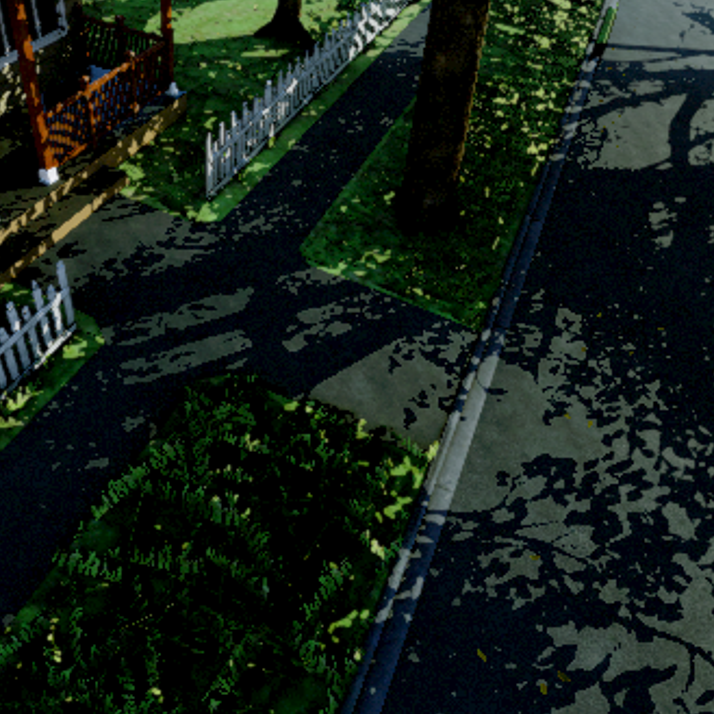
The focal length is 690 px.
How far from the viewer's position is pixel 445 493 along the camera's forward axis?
7.51 m

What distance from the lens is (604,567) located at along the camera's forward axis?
7181mm

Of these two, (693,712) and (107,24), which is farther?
(107,24)

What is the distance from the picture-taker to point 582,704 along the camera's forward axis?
20.5ft

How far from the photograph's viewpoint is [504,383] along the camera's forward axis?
28.7 ft

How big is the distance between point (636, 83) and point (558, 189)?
5461 millimetres

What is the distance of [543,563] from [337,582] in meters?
2.07

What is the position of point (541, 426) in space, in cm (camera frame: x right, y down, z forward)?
(208, 78, 833)

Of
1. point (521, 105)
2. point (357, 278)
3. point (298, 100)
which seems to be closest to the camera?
point (357, 278)

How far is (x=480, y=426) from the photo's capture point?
27.0 feet

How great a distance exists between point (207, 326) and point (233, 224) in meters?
2.18

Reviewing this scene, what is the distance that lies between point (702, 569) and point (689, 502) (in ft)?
2.60

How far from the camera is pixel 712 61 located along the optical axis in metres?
17.1

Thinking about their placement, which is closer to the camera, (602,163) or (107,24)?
(107,24)

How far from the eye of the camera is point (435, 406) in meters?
8.29

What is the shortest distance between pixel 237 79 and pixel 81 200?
505 centimetres

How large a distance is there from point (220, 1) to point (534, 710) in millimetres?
15479

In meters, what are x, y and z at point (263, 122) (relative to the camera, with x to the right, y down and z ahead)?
(-1.71, -4.20, 12.11)

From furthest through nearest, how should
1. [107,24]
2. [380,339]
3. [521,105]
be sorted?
[521,105] → [107,24] → [380,339]

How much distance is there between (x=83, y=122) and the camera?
959cm

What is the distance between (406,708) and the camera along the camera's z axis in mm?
5976

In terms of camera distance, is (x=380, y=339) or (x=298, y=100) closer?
(x=380, y=339)

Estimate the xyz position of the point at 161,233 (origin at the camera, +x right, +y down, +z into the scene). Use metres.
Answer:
(-2.80, -1.77, 9.55)
